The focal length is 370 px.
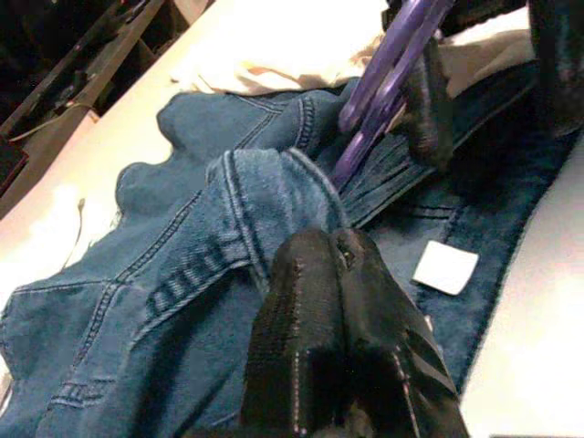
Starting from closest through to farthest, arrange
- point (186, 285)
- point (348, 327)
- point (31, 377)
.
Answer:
point (348, 327)
point (186, 285)
point (31, 377)

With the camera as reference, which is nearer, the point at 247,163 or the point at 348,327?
the point at 348,327

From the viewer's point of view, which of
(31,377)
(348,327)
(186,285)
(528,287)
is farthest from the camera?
(31,377)

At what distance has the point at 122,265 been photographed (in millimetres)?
223

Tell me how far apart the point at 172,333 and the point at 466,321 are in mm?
110

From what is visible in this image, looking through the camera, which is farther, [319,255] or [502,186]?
[502,186]

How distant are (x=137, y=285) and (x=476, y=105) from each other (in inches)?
7.88

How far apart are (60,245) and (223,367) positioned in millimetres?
340

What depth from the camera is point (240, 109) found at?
34.0cm

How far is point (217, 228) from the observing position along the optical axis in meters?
0.112

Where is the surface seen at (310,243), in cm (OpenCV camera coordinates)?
(0.3, 0.5, 8.1)

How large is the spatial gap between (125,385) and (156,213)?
0.193m

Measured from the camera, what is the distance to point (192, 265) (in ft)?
0.371

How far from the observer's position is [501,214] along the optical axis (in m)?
0.167

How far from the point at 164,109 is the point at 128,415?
1.000 feet

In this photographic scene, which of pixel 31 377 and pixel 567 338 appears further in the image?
pixel 31 377

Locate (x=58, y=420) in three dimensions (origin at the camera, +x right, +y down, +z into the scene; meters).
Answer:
(-0.092, 0.076, 0.142)

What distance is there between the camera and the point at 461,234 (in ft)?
0.558

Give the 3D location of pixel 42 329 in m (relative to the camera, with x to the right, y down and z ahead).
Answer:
(-0.156, 0.066, 0.225)

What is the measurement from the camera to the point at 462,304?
152 millimetres

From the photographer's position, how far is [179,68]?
542mm

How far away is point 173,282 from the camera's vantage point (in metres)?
0.111
